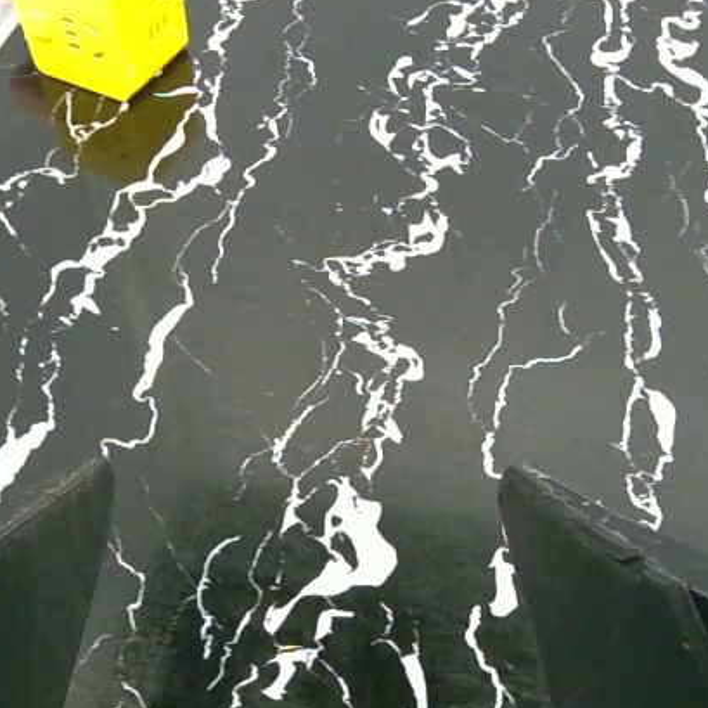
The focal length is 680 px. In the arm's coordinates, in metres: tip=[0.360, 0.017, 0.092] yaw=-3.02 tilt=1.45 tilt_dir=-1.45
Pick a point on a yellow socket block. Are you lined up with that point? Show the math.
Yellow socket block: pixel (101, 37)
Going straight down, the gripper lands at: (304, 604)
Gap right in the image ≈ -0.104 m
Gap up in the image ≈ 0.257 m
Image right, in the arm's axes = (cos(yaw), sin(yaw)) = (cos(-3.02), sin(-3.02)) = (-0.993, -0.121)
Image up, in the arm's axes = (-sin(yaw), cos(yaw)) = (0.121, -0.993)
Move = gap right × image right + gap up × image up = -0.104 × (-0.993, -0.121) + 0.257 × (0.121, -0.993) = (0.134, -0.243) m
Goal = tip + move = (0.360, 0.017) + (0.134, -0.243) = (0.494, -0.226) m
Distance to move = √(0.134² + (-0.243)²) = 0.277 m
Lined up (within 0.02 m)? 0.277 ≥ 0.02, so no
